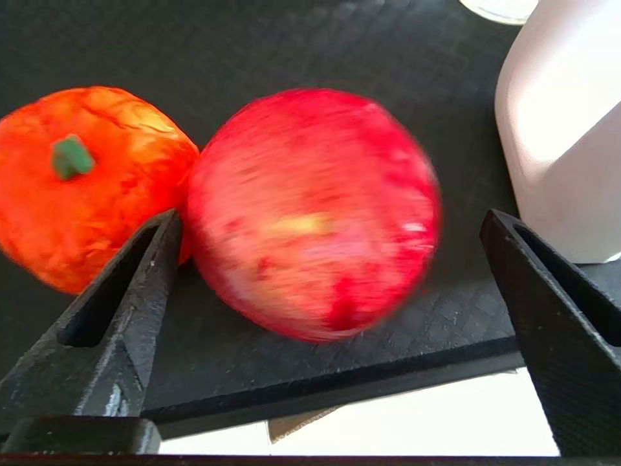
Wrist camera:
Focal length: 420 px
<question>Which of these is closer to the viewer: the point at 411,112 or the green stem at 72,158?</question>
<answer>the green stem at 72,158</answer>
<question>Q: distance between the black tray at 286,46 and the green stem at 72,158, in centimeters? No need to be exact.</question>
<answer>12 cm</answer>
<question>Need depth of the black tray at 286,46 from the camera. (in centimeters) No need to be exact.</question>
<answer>21 cm</answer>
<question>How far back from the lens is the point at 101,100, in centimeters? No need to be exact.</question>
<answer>15 cm</answer>
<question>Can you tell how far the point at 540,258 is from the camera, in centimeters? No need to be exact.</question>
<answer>10 cm</answer>
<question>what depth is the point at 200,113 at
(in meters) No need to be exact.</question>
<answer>0.20 m</answer>
